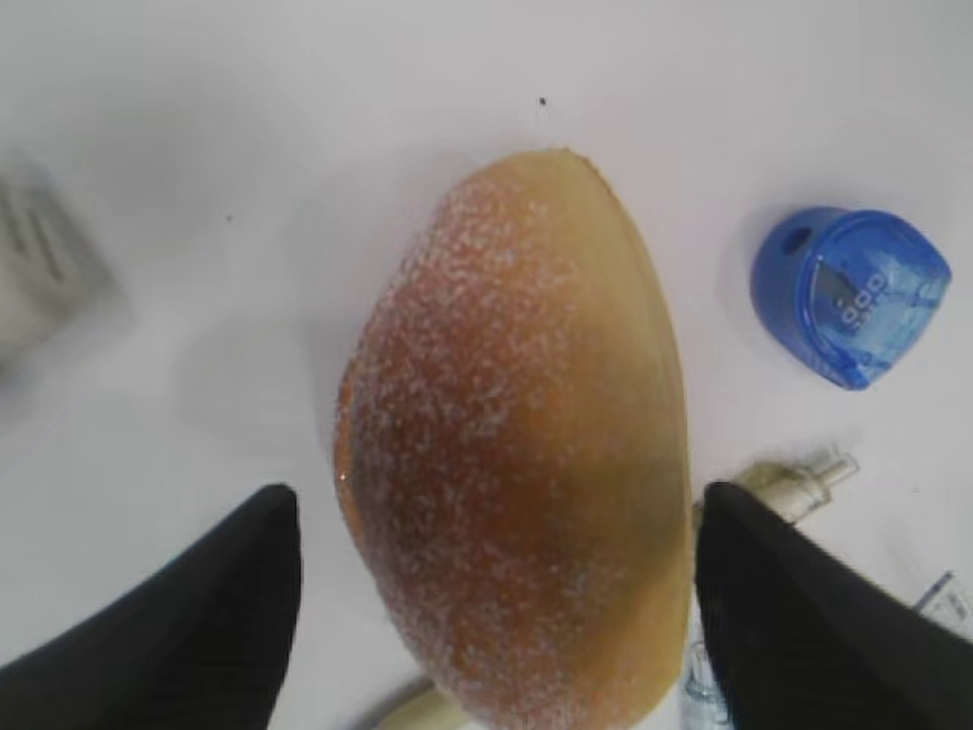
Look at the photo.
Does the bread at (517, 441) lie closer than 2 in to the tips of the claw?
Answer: yep
